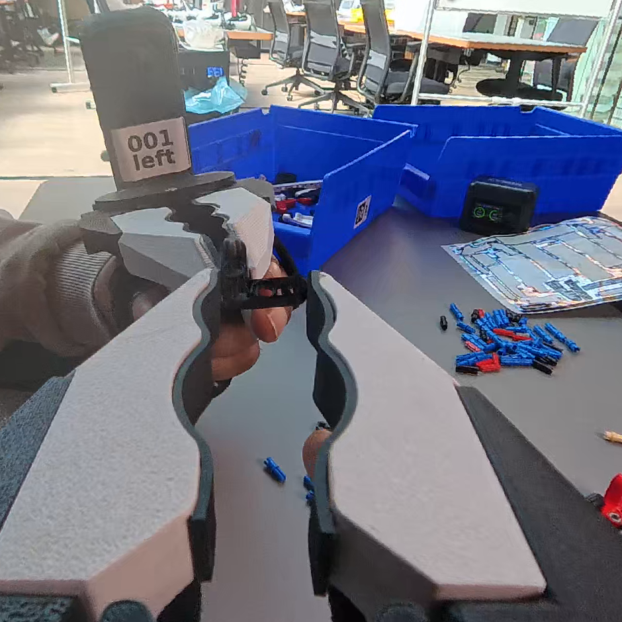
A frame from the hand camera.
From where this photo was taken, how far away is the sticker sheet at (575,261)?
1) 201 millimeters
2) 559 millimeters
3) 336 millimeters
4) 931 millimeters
2)

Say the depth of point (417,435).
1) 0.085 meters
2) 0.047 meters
1)

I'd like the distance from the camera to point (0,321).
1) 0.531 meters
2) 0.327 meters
2)

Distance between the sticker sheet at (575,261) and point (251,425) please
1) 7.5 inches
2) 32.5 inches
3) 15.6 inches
3)

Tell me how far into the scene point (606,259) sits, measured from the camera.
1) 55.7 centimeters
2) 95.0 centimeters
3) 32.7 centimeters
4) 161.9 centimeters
1)

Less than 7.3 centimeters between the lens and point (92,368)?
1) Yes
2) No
2)

